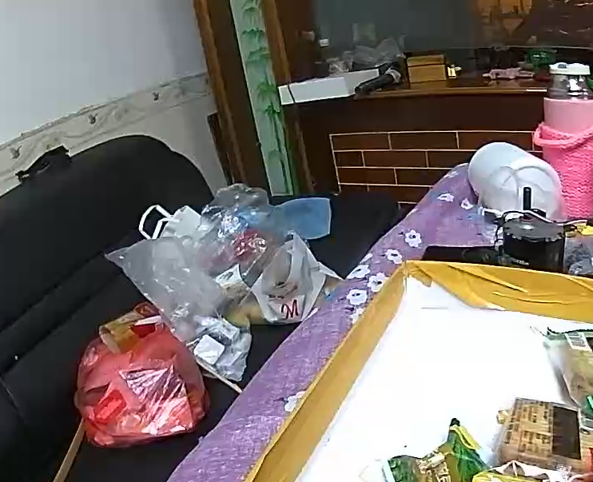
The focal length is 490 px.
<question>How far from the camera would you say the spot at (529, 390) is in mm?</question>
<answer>276 mm</answer>
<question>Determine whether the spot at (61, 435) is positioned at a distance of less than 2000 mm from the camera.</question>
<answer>yes</answer>
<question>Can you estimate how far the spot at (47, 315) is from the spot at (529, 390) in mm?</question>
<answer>966 mm</answer>
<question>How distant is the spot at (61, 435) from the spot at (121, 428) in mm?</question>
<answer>196 mm</answer>
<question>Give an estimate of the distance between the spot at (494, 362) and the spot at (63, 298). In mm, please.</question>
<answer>948 mm</answer>
